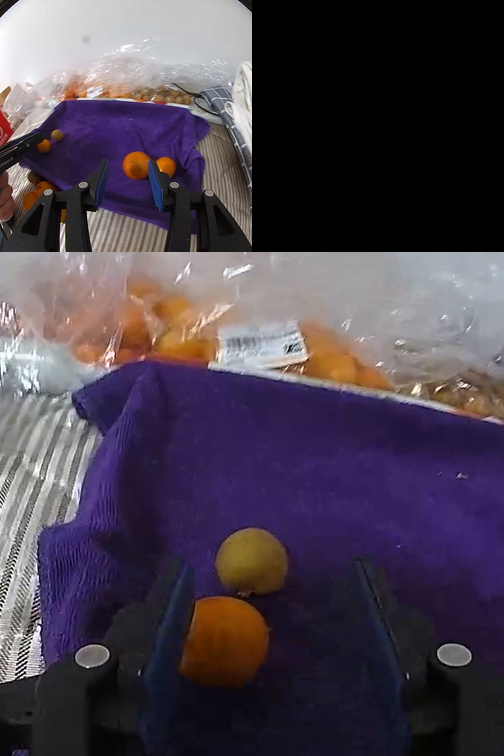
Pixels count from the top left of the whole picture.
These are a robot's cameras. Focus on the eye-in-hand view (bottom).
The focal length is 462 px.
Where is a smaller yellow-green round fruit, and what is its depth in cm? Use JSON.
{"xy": [251, 562], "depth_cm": 16.6}
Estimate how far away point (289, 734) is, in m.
0.134
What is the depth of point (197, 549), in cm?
19.0
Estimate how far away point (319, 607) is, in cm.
18.0
